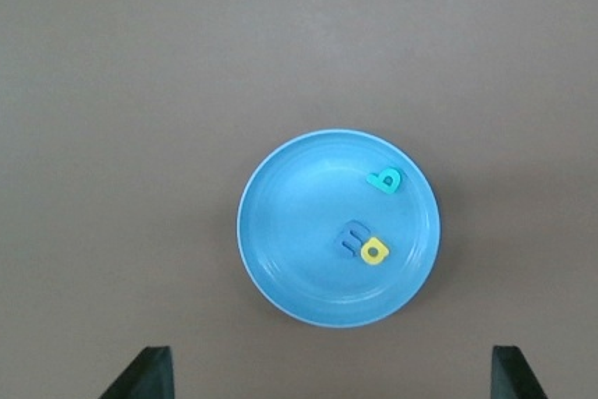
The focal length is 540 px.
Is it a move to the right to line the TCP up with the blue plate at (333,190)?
nope
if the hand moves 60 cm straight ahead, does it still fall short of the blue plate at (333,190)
nope
